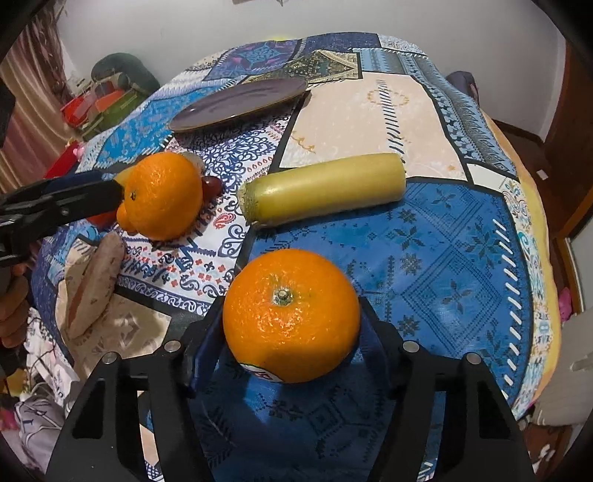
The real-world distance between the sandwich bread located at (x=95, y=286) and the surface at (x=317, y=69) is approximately 18 inches.
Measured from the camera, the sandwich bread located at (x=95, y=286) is 5 inches away.
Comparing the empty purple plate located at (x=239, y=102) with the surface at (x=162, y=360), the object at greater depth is the empty purple plate located at (x=239, y=102).
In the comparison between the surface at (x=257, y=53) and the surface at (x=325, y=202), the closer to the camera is the surface at (x=325, y=202).
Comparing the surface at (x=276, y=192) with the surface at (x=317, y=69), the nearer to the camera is the surface at (x=276, y=192).
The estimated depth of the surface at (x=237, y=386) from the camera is 4 inches.
